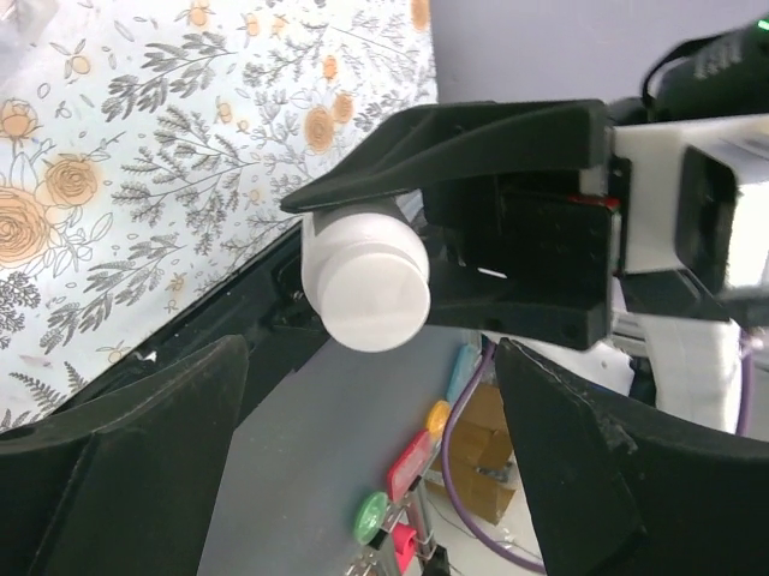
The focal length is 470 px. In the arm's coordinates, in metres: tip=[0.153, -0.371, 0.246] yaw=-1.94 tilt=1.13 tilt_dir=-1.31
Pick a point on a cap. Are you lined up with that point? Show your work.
Cap: pixel (367, 286)
Where the gripper would land if it went straight down: (27, 259)
Gap right in the picture ≈ 0.013 m
Gap up in the picture ≈ 0.016 m (as if seen from straight overhead; perspective puts the point's pixel below the landing spot)
Picture right, in the arm's axes = (cos(yaw), sin(yaw)) = (cos(-1.94), sin(-1.94)) = (-0.361, -0.933)
Picture up, in the arm's axes = (-sin(yaw), cos(yaw)) = (0.933, -0.361)
Move = gap right · picture right + gap up · picture up = 0.013 · (-0.361, -0.933) + 0.016 · (0.933, -0.361) = (0.010, -0.018) m
Goal = tip + move = (0.153, -0.371) + (0.010, -0.018) = (0.163, -0.389) m
Length of the move = √(0.010² + (-0.018)²) = 0.021 m
Lined up (within 0.02 m)? 0.021 ≥ 0.02, so no
